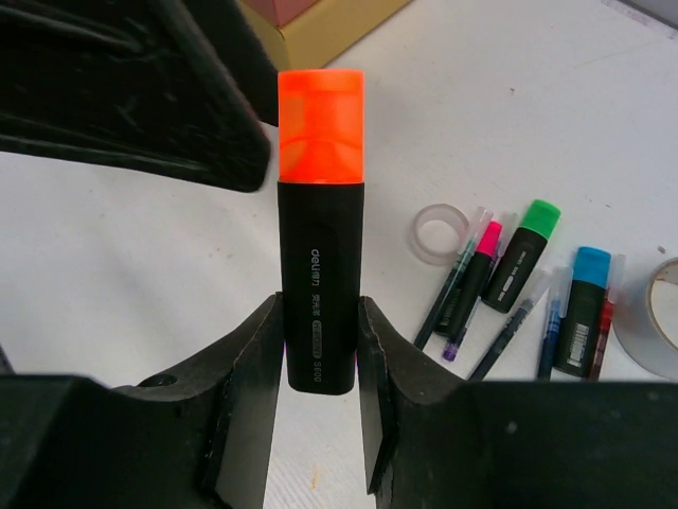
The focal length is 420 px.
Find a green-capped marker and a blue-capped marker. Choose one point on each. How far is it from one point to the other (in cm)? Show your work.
Green-capped marker: at (525, 246), depth ≈ 34.4 cm
Blue-capped marker: at (580, 326), depth ≈ 31.8 cm
Difference across the image ≈ 6.9 cm
Depth difference = 34.4 - 31.8 = 2.6 cm
Distance = √(difference across the image² + depth difference²) = √(6.9² + 2.6²) = 7.4 cm
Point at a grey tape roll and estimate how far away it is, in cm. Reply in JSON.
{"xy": [646, 341], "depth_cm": 29.6}
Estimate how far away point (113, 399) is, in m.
0.039
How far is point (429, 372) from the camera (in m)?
0.081
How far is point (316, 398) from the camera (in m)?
0.327
